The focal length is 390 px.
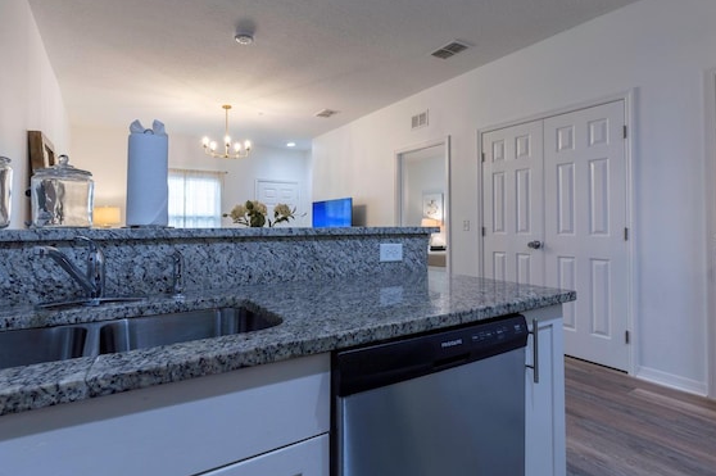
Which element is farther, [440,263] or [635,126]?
[440,263]

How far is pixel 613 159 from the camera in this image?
287 cm

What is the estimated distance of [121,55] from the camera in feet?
11.3

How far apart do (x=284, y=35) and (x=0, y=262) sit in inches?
109

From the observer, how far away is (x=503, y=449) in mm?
1035

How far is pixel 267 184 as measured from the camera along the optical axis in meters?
7.32

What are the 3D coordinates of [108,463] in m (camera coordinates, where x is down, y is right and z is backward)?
(0.33, -0.37, -0.57)

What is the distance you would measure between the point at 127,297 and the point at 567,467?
193 centimetres

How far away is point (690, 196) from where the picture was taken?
8.27 feet

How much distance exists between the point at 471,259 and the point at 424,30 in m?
2.15

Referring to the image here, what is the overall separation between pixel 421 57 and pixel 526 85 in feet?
3.19

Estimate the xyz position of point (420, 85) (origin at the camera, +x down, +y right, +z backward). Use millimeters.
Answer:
(-1702, 690, -4335)

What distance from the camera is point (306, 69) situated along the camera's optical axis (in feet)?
12.7

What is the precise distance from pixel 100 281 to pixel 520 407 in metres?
1.22

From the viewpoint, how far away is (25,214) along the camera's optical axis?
9.71ft

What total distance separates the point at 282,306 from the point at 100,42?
11.3ft

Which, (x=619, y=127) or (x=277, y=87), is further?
(x=277, y=87)

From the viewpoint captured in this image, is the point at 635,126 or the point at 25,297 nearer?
the point at 25,297

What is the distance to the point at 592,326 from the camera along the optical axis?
3.01 m

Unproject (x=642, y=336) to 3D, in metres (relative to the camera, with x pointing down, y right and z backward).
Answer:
(0.69, 1.97, -2.74)

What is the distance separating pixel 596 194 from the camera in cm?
298

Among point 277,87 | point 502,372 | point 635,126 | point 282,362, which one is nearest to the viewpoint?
point 282,362

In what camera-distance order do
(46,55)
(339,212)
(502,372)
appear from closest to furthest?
(502,372) < (46,55) < (339,212)
